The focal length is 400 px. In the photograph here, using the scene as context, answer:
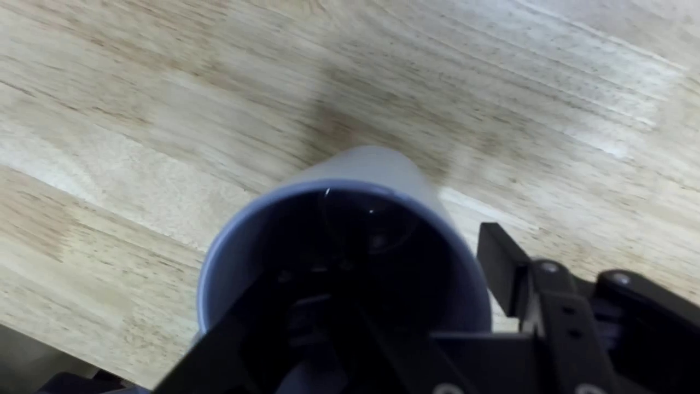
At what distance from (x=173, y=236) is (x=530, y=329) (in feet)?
0.727

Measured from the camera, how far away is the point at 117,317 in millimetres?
279

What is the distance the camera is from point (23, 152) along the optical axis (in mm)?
254

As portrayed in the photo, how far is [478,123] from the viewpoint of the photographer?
8.55 inches

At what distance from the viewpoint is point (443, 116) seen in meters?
0.218

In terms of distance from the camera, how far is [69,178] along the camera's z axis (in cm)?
25.5

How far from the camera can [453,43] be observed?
8.21 inches

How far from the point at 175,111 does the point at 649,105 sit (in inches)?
10.14

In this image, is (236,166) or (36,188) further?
(36,188)

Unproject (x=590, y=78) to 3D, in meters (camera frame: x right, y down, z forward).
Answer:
(0.122, -0.062, 0.205)

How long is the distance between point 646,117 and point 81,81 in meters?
0.314

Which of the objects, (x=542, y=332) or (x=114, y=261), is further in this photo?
(x=114, y=261)

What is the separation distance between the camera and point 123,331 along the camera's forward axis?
282 millimetres

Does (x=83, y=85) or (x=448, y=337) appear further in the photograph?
(x=83, y=85)

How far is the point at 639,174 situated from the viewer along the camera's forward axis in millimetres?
214

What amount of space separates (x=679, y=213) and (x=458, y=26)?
0.511ft

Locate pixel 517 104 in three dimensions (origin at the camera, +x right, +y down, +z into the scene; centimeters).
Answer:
(8.8, -5.0, 21.2)

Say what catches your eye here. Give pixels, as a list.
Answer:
- cup (306, 188)
